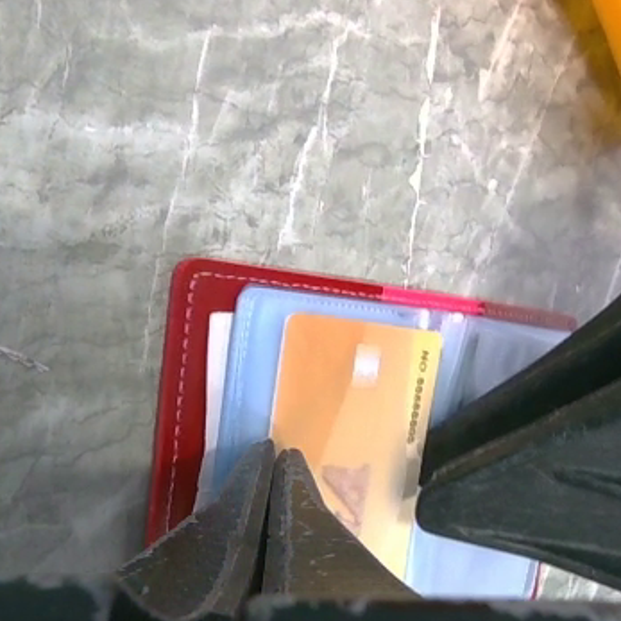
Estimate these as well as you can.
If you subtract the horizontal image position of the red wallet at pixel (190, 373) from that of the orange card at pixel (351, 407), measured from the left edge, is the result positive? yes
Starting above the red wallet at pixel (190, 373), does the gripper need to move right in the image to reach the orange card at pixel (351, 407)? yes
